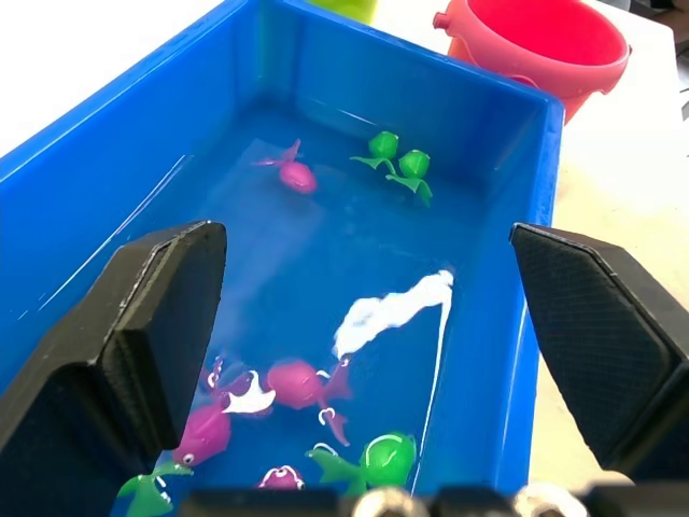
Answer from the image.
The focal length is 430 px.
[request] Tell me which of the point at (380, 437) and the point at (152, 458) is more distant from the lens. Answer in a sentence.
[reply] I think the point at (380, 437).
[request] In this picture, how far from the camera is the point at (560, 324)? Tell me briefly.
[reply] 8.0 centimetres, roughly.
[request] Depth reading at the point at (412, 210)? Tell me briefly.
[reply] Somewhere near 25.5 centimetres.
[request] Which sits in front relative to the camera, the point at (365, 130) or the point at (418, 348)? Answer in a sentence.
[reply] The point at (418, 348) is the nearer one.
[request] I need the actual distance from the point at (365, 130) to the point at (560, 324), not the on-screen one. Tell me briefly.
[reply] Around 21.0 centimetres.
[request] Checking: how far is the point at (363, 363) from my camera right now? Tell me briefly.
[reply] Roughly 19.6 centimetres.
